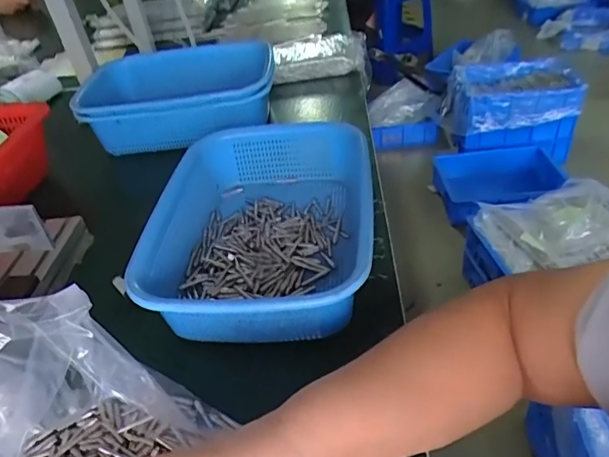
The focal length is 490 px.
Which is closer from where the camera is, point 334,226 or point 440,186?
point 334,226

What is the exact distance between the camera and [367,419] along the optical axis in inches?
11.54

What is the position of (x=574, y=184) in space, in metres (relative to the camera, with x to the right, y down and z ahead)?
(0.773, -0.126, 1.399)

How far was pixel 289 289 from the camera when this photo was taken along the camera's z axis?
0.46m

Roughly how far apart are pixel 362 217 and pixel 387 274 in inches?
2.39

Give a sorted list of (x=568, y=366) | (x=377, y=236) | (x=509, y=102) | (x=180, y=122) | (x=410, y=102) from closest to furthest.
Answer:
(x=568, y=366)
(x=377, y=236)
(x=180, y=122)
(x=509, y=102)
(x=410, y=102)

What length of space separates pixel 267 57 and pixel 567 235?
2.836 feet

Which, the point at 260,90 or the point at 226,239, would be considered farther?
the point at 260,90

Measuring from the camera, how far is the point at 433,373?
322 mm

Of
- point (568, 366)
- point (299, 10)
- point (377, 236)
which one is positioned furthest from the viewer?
point (299, 10)

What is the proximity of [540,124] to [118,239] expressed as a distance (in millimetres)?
1532

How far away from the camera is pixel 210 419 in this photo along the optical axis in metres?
0.37

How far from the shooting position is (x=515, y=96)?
1.78m

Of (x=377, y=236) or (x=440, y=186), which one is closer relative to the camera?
(x=377, y=236)

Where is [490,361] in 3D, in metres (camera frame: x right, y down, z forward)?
(0.124, 0.089, 0.325)

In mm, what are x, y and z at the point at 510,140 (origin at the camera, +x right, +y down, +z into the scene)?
(765, -326, 1813)

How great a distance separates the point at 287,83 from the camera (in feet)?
2.95

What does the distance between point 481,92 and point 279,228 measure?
1.69 m

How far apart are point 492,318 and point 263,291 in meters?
0.21

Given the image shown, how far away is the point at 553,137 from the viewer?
5.766 feet

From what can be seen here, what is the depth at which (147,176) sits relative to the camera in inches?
30.02

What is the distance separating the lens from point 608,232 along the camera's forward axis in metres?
1.19

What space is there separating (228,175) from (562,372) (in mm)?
429
